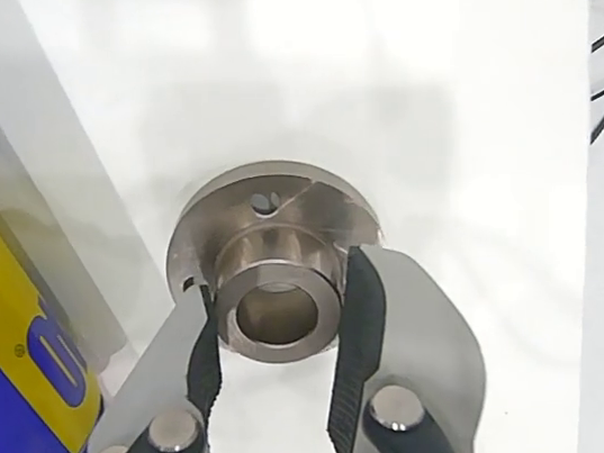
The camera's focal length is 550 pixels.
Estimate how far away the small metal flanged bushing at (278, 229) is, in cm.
12.6
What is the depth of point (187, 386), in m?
0.096
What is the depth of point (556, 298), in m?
0.152
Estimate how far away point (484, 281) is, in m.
0.149
